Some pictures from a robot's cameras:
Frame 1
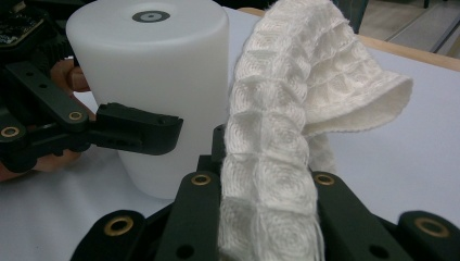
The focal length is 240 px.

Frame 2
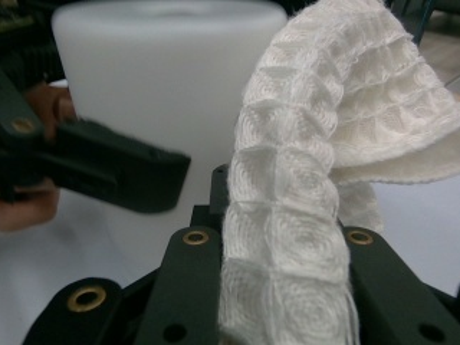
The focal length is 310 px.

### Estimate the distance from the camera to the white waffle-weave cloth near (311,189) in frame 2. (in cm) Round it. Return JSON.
{"estimate_cm": 7}

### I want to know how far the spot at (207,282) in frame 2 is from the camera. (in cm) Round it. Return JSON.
{"estimate_cm": 6}

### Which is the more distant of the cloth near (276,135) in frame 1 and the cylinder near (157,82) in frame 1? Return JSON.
{"estimate": "cylinder"}

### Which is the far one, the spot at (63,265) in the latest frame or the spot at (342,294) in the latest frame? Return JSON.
{"estimate": "spot at (63,265) in the latest frame"}

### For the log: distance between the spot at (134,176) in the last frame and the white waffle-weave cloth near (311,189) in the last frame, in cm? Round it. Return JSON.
{"estimate_cm": 6}

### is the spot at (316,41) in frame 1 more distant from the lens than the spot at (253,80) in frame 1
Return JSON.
{"estimate": true}

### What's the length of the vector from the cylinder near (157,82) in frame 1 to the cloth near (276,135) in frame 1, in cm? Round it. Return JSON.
{"estimate_cm": 8}

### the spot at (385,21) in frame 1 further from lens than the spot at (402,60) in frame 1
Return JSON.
{"estimate": true}

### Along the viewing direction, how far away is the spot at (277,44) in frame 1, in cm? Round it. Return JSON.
{"estimate_cm": 9}

